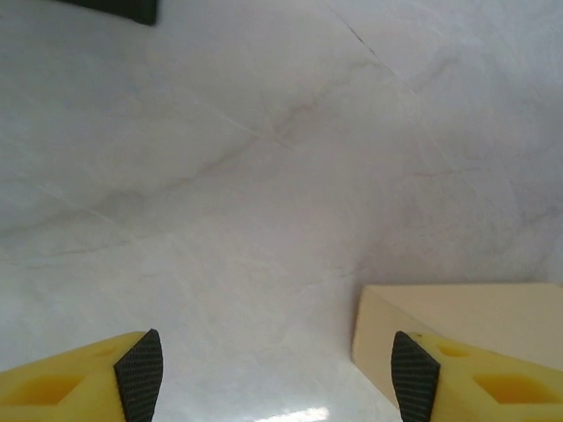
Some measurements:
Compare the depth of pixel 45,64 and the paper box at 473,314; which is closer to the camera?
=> Pixel 45,64 is closer.
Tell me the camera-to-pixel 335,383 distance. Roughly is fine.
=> About 18 cm from the camera.
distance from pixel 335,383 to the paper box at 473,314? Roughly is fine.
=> I'd say 7 cm.
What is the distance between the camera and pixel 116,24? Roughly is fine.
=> About 14 cm.
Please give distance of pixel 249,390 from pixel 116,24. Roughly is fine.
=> approx 15 cm
